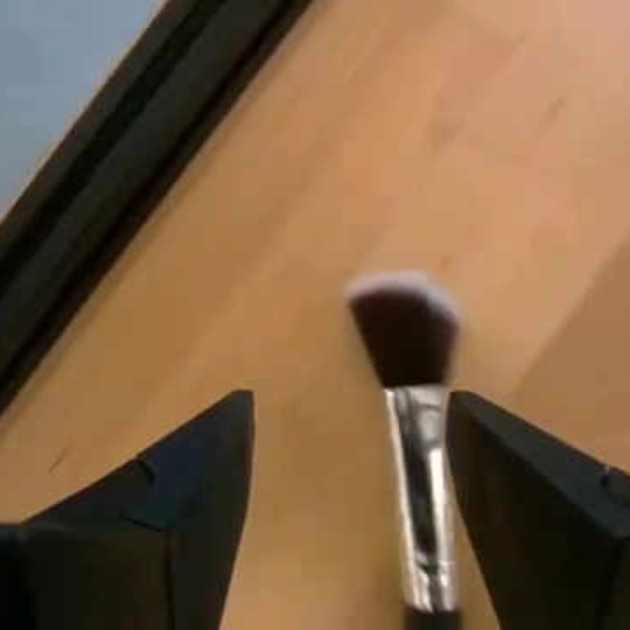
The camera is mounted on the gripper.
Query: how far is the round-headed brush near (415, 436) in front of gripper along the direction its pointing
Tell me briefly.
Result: 1.2 centimeters or so.
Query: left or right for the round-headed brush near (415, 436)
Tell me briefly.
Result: The answer is right.
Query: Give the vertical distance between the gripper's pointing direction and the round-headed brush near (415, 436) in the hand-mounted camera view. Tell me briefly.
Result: Shift 1.1 centimeters down to line up.
